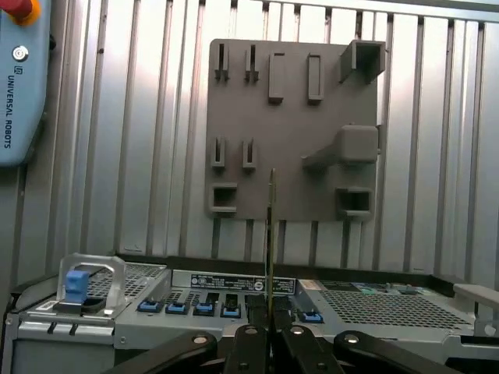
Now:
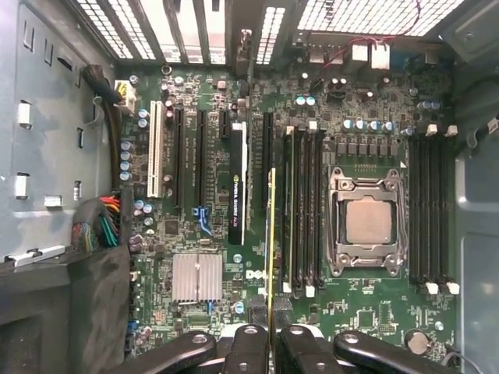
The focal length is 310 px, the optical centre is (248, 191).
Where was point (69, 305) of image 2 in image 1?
out of view
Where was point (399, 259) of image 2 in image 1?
out of view
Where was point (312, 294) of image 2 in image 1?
out of view
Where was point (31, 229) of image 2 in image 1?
out of view
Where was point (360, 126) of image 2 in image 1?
hidden
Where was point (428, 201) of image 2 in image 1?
out of view
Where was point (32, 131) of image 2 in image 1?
out of view
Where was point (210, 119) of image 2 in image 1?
hidden
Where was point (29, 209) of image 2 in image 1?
out of view
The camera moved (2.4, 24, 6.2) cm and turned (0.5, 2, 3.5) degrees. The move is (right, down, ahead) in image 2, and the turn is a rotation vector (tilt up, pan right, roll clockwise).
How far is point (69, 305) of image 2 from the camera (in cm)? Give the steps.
Match in image 1: out of view, so can't triangulate
Estimated depth ≈ 16.7 cm
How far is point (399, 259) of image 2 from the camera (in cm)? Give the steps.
Match in image 1: out of view, so can't triangulate
Estimated depth ≈ 29.3 cm
